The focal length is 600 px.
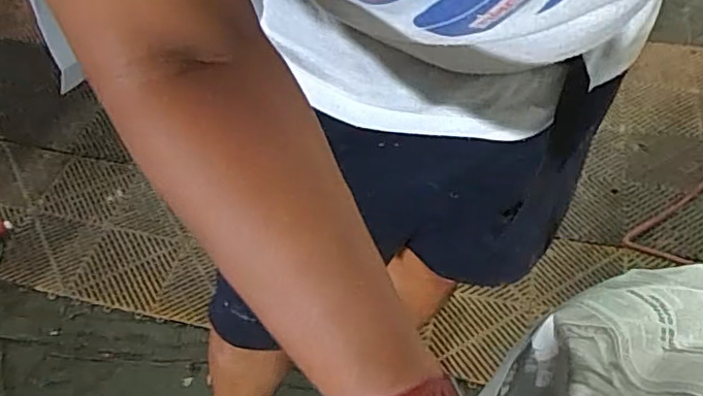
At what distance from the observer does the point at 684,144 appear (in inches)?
63.67

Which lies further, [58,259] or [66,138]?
[66,138]

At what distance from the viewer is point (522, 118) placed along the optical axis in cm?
50.2

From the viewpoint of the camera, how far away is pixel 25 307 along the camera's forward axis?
1306 mm

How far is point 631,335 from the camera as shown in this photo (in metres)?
0.416

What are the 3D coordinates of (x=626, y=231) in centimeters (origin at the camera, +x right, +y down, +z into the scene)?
(64.7, 8.2, 141.0)

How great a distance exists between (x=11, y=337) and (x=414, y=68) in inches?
45.71

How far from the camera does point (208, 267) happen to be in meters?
1.389

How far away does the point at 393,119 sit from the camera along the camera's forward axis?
50.4 cm

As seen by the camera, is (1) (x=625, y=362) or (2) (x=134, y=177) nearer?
(1) (x=625, y=362)

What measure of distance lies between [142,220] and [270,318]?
50.13 inches

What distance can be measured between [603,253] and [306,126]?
1.247 metres

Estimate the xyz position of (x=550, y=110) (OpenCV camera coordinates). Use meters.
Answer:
(0.163, -0.069, 0.500)

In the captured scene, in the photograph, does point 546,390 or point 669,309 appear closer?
point 546,390

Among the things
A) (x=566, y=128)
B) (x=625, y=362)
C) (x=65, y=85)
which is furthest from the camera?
(x=65, y=85)

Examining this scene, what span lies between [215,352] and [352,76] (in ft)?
1.579

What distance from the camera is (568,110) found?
1.654ft

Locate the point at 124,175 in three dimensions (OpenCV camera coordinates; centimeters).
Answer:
(-58.3, -5.2, 156.0)

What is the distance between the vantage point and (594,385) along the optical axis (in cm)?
35.6

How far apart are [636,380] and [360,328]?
0.222 metres

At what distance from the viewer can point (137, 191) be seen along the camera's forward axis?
5.007ft

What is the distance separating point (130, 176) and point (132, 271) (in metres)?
0.292

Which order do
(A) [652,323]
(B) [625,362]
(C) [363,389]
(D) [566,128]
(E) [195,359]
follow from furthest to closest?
1. (E) [195,359]
2. (D) [566,128]
3. (A) [652,323]
4. (B) [625,362]
5. (C) [363,389]
